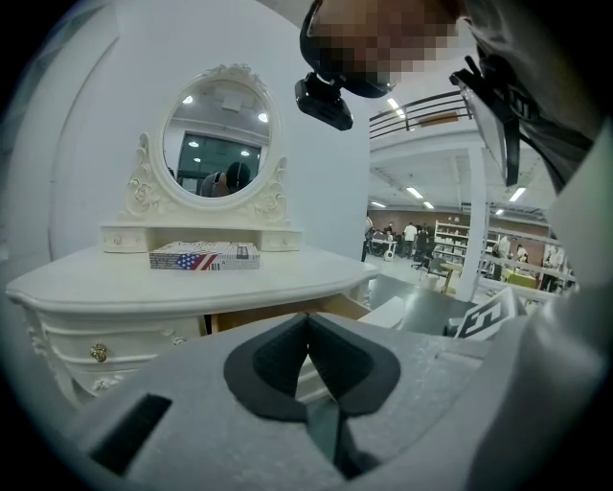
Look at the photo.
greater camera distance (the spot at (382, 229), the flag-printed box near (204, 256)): the spot at (382, 229)
